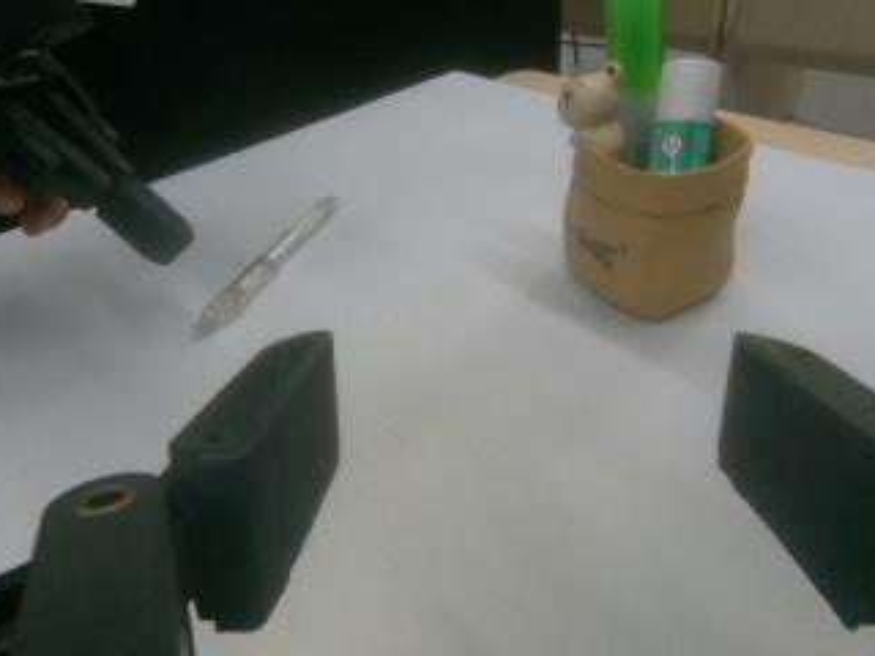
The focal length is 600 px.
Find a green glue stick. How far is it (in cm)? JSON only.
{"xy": [635, 47], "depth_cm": 26.3}
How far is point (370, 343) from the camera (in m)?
0.29
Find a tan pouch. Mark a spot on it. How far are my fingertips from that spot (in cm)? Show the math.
Where the fingertips would meet: at (521, 373), depth ≈ 11.2 cm
Tan pouch: at (646, 220), depth ≈ 25.1 cm
Forward = object depth - fingertip depth = 25.1 - 11.2 = 13.9 cm
Right of the fingertips ≈ 6.4 cm
Down from the fingertips ≈ -5.5 cm
Distance = sqrt(forward^2 + right^2 + down^2) = sqrt(13.9^2 + 6.4^2 + (-5.5)^2) = 16.3 cm
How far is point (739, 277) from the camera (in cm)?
30.5
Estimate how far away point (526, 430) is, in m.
0.24
